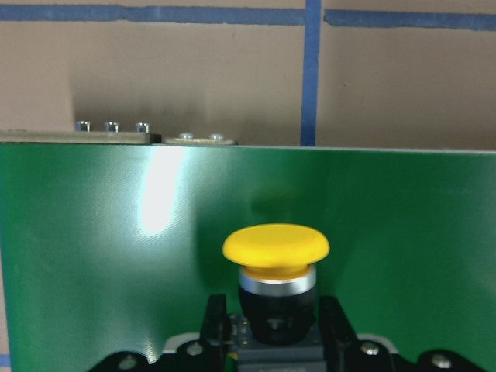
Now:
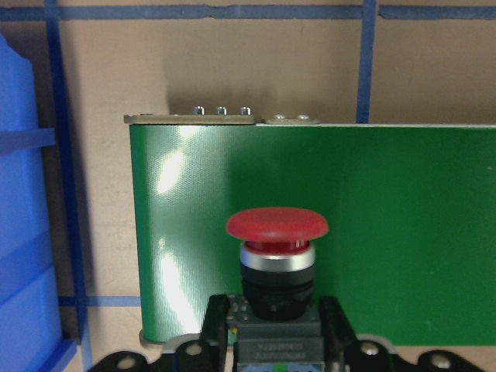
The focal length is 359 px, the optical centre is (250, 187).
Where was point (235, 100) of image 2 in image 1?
[155, 115]
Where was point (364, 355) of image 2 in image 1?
on the gripper
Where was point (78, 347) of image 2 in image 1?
out of view
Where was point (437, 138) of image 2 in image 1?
[386, 164]
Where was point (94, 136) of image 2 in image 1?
out of view
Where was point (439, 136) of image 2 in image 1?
[388, 162]
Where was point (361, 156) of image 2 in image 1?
[290, 185]
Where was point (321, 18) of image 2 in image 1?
[256, 24]
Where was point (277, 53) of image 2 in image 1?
[204, 63]
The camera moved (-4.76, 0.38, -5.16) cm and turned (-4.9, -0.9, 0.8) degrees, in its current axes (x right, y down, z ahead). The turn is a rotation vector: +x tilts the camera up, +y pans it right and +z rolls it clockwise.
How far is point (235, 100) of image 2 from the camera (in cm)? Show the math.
In image 1: (155, 115)
Lens distortion: small
Corrected for the turn = (155, 115) rotated by (4.9, 0.9, -0.8) degrees = (158, 84)
Parallax in x = 158 - 235 = -77 px
Pixels from centre = 158 - 250 = -92 px
Depth = (focal length × move right - pixels from centre × move ahead) / parallax = (359 × (-4.76) - (-92) × (-5.16)) / (-77) = (-1708.84 - 474.72) / (-77) = -2183.56 / (-77) = 28.4 cm
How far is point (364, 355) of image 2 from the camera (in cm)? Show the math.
In image 1: it moves with the camera, so can't triangulate
Estimated depth ≈ 10.7 cm
